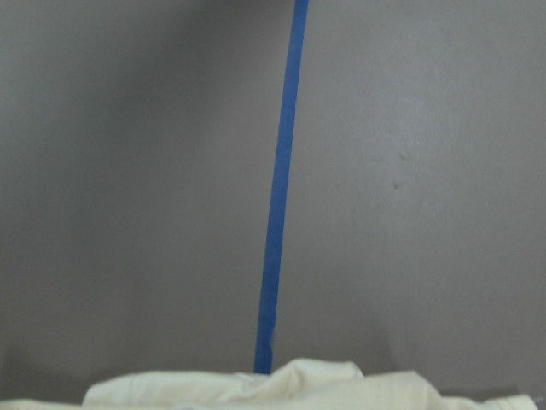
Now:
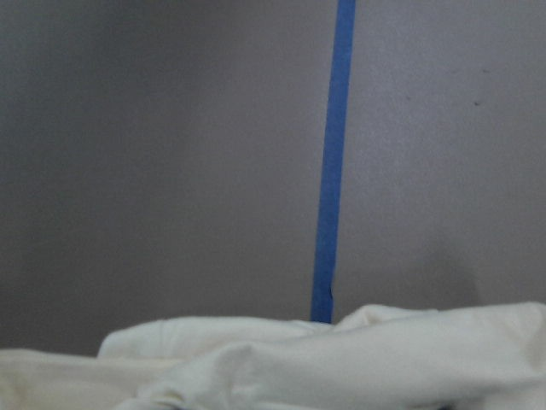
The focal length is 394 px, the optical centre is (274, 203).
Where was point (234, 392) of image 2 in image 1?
out of view
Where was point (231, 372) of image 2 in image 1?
out of view
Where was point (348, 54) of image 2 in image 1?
[290, 149]
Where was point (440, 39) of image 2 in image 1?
[367, 133]
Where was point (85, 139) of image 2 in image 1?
[79, 226]
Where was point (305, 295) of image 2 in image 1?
[249, 352]
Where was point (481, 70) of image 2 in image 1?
[401, 158]
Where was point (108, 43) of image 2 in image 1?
[99, 148]
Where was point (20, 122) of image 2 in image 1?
[30, 214]
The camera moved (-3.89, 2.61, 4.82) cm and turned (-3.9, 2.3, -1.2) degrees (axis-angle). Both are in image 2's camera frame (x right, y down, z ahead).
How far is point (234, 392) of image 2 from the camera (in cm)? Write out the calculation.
Match in image 1: out of view, so can't triangulate
Estimated depth ~ 14.3 cm
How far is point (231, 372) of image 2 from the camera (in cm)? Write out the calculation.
Match in image 1: out of view, so can't triangulate
Estimated depth ~ 14.3 cm
